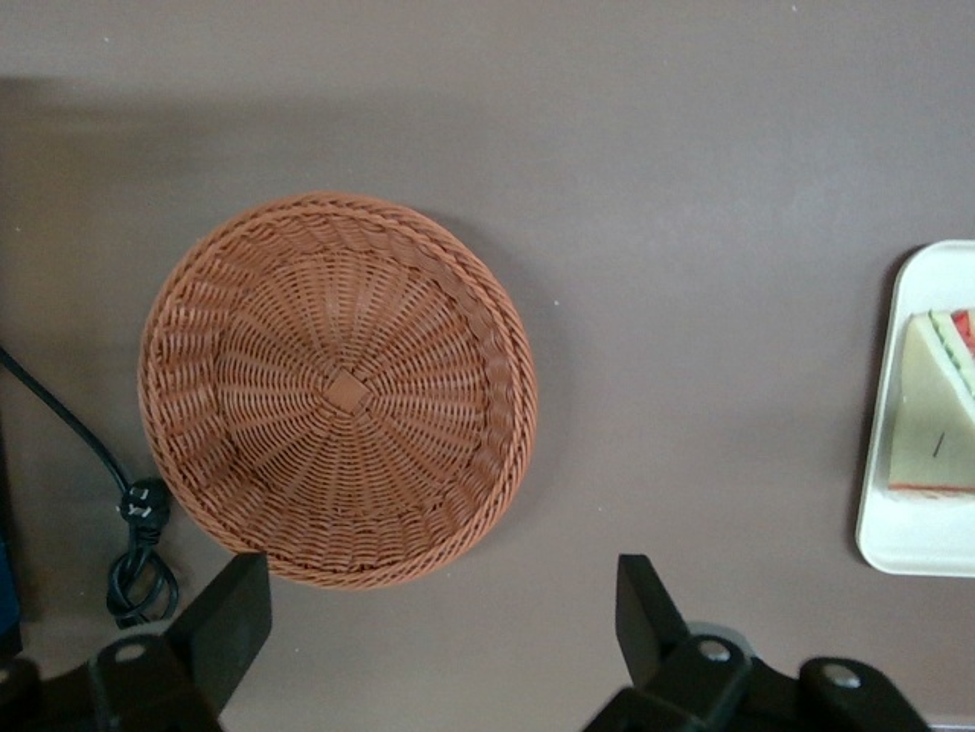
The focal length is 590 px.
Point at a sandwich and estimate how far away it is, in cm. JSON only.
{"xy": [943, 403], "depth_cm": 41.3}
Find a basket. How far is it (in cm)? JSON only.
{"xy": [338, 389], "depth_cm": 46.4}
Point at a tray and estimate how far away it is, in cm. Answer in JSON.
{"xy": [899, 520], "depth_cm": 48.0}
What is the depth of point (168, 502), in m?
0.497
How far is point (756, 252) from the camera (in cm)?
44.6
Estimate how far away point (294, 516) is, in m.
0.482
